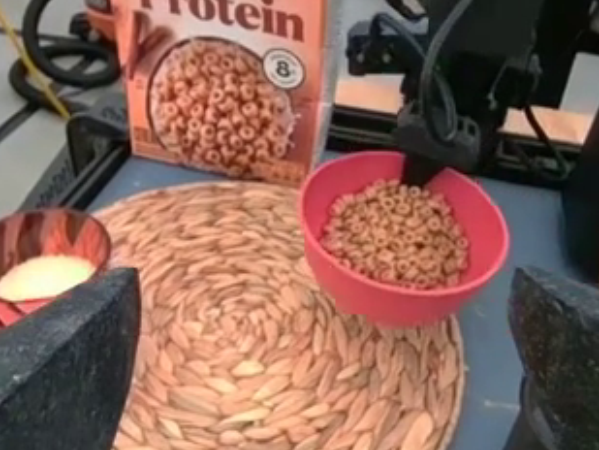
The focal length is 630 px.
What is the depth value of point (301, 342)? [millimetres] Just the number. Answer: 486
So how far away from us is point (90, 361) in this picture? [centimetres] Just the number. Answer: 8
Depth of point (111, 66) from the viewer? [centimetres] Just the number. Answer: 238
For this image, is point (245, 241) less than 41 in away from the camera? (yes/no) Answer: yes
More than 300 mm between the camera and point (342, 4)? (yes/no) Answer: yes
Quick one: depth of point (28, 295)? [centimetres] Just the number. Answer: 40
